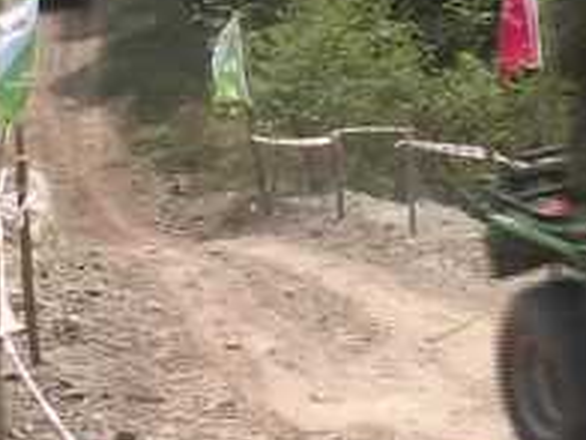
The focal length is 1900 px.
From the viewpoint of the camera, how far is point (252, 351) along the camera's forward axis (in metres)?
10.2

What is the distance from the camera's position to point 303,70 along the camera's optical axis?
19510 millimetres

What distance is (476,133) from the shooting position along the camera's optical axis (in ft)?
55.0

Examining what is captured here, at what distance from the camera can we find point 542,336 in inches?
267

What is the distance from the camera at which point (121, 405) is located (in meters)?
8.94

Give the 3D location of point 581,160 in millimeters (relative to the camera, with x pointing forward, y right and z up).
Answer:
(6402, 979, 204)

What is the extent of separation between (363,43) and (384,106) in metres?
0.91

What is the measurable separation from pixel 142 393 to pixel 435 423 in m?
1.60

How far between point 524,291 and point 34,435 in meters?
2.28

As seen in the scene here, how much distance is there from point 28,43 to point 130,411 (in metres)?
1.95

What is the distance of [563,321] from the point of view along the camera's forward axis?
6.72 meters

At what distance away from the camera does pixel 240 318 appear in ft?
36.6

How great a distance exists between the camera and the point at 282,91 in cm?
1970

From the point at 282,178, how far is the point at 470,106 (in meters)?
3.25

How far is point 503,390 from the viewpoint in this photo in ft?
23.7

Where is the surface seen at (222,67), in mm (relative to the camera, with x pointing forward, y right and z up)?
(16468, -594, 1309)

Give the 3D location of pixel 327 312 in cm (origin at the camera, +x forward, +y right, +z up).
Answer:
(1128, 20, -55)
